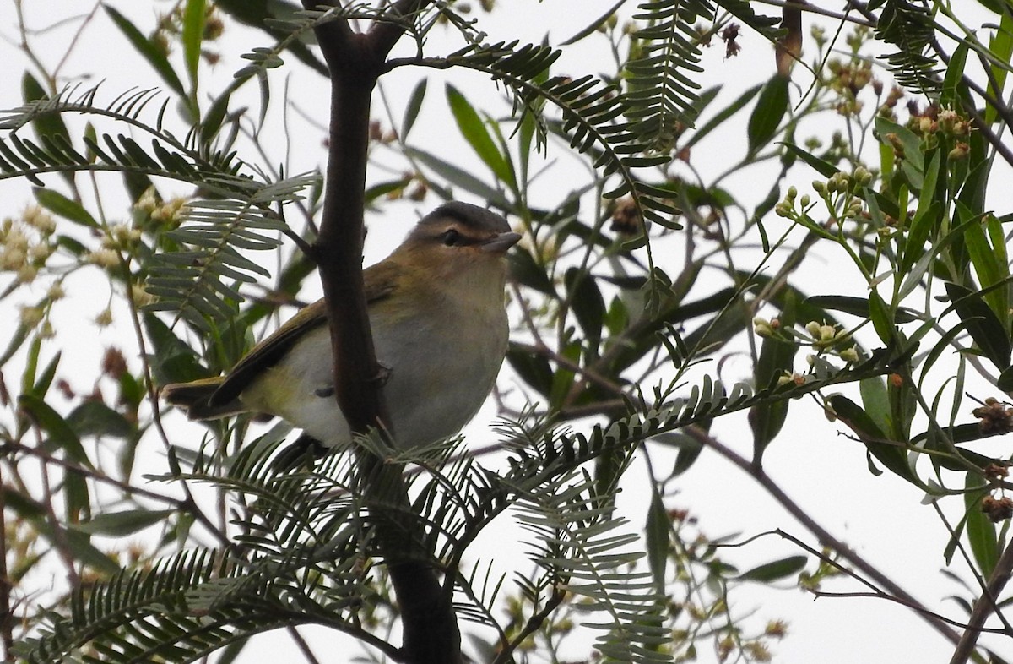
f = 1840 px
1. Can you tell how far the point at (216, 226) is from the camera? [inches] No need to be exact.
15 in
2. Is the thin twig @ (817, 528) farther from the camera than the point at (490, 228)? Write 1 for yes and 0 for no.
0
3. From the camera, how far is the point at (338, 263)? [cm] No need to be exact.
43 cm
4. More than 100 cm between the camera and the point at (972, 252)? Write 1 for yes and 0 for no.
0
